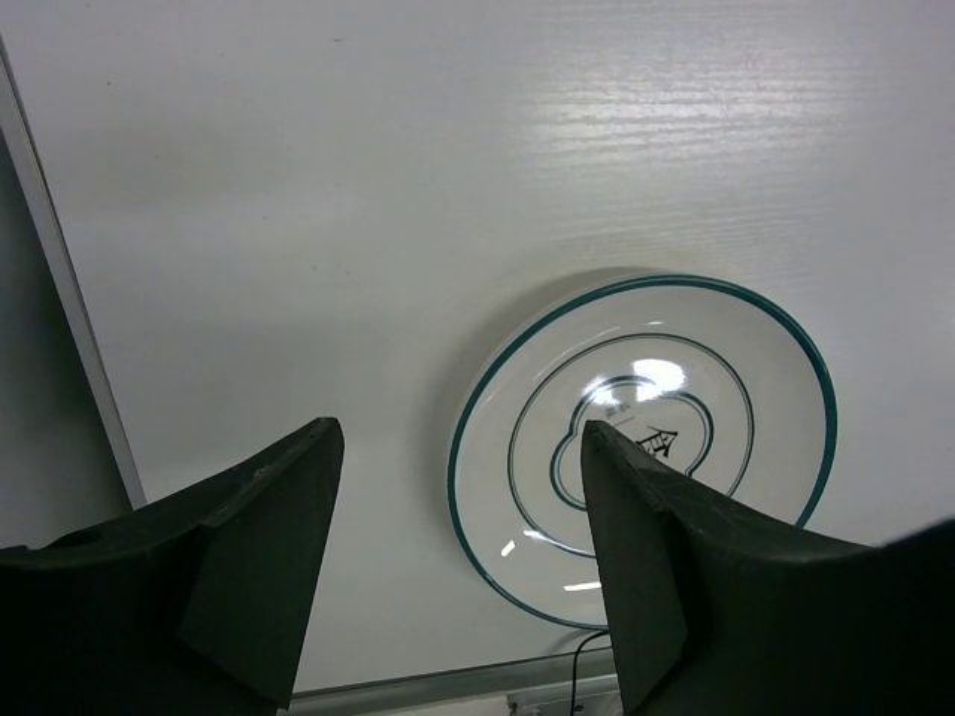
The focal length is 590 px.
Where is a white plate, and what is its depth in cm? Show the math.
Position in the image: (694, 364)
Edge pixels: (456, 529), (813, 347)
Size in pixels = sqrt((813 - 456)^2 + (529 - 347)^2) = 401 px
Physical size ≈ 19.7 cm
Depth = focal length * physical size / size in pixels = 590 * 19.7 / 401 = 29.0 cm
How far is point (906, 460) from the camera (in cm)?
32.9
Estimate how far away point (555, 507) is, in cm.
30.5
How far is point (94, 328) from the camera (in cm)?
25.0
